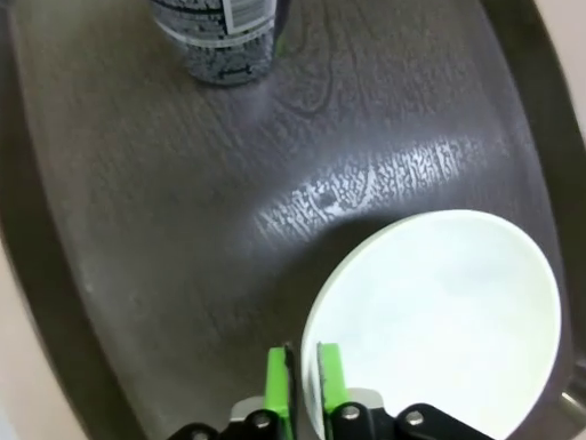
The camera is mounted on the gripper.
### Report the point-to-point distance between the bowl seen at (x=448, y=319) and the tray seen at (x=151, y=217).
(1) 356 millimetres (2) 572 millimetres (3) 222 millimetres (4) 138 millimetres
(4) 138 millimetres

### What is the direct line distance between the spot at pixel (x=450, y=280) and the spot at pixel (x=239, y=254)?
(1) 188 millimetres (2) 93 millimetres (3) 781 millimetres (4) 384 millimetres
(2) 93 millimetres

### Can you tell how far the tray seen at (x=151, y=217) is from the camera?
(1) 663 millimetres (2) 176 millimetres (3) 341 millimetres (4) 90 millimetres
(2) 176 millimetres

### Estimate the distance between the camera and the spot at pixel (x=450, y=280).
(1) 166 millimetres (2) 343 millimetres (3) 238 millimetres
(1) 166 millimetres

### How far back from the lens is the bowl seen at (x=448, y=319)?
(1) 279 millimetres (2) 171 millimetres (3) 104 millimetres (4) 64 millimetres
(2) 171 millimetres

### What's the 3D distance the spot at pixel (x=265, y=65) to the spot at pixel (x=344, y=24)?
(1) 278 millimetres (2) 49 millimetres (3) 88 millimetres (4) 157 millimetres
(2) 49 millimetres

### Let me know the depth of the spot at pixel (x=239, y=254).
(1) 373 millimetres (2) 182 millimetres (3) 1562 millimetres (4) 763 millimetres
(2) 182 millimetres

